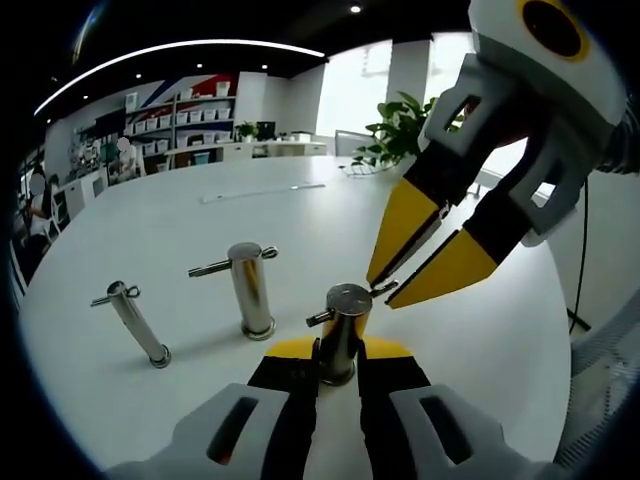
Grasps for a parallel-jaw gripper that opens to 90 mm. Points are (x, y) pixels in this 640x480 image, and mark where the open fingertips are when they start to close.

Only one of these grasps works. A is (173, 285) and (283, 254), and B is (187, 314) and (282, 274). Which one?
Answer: B

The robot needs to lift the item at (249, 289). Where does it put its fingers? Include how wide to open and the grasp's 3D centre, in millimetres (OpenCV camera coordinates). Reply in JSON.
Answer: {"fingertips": [[189, 300], [292, 288]], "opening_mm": 67, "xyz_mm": [-56, 30, 116]}

